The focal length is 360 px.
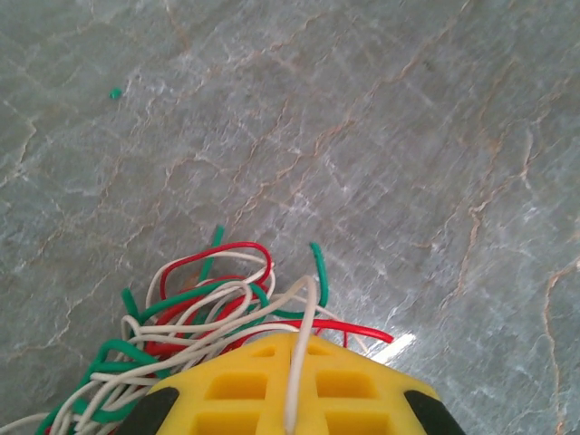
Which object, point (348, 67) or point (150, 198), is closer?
point (150, 198)

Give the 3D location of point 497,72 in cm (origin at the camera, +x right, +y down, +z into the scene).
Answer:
(13.6, -9.3, 22.7)

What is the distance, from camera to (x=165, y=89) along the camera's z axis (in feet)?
0.55

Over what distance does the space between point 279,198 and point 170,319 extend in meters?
0.07

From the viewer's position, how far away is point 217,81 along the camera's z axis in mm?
175

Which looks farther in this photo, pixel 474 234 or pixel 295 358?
pixel 474 234

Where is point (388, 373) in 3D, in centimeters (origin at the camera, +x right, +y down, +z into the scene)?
(2.0, 3.0, 6.9)

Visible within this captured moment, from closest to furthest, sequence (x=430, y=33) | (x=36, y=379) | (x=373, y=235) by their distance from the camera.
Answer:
(x=36, y=379), (x=373, y=235), (x=430, y=33)

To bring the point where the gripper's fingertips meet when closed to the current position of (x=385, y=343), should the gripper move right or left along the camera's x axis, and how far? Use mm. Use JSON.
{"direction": "right", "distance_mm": 49}

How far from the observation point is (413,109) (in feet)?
0.67

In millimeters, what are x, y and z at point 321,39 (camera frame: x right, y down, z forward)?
(20, -99, 195)

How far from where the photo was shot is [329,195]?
7.15 inches

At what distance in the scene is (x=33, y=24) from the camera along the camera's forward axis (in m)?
0.16

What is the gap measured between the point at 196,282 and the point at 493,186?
0.585 feet

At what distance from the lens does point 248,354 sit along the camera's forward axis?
7.8cm

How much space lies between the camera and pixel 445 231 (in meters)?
0.20

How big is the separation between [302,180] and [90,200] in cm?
9.7

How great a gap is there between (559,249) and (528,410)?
9.6 centimetres

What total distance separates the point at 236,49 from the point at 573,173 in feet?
0.74

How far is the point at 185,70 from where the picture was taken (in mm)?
172

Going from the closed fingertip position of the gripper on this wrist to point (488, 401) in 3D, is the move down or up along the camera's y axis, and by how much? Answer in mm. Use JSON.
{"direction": "down", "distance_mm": 62}

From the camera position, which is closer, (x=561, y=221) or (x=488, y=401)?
(x=488, y=401)

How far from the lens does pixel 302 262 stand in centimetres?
17.2

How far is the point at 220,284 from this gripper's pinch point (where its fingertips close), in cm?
6.4

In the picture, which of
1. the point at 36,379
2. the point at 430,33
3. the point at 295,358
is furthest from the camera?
the point at 430,33

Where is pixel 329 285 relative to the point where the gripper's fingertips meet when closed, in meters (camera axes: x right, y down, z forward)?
(0.020, -0.002, 0.080)

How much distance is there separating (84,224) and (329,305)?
0.379ft
